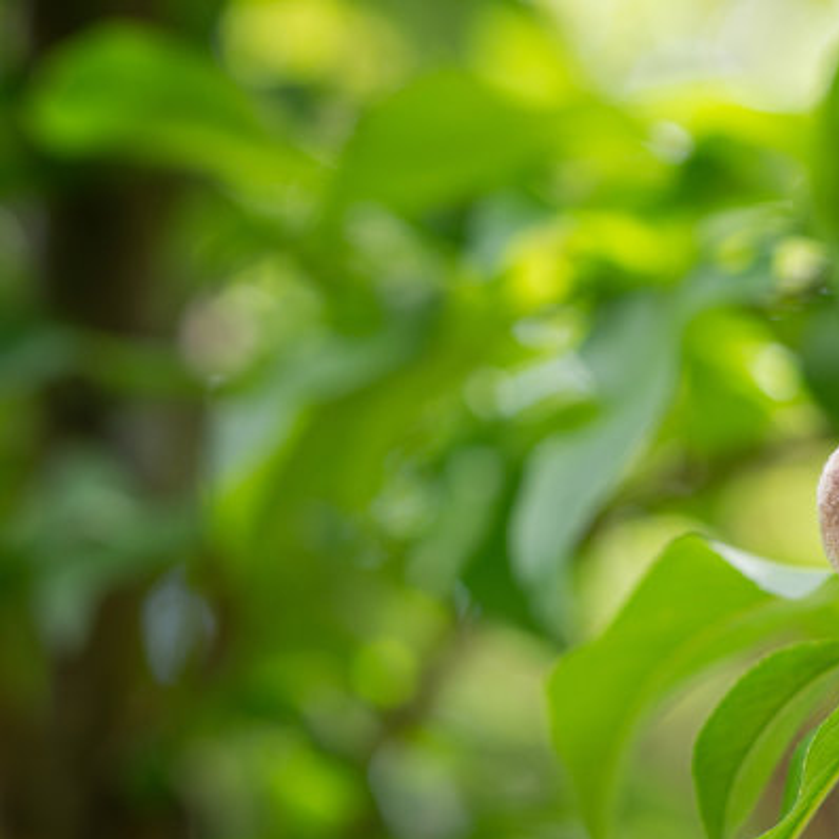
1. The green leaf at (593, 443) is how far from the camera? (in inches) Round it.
14 in.
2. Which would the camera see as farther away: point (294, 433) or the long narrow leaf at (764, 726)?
Point (294, 433).
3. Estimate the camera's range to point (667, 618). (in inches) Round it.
11 in.
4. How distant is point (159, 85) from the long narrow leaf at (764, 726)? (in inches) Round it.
11 in.
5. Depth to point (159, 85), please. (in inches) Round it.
18 in.
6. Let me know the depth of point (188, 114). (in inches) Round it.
18 in.
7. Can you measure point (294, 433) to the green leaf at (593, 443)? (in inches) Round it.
5 in.
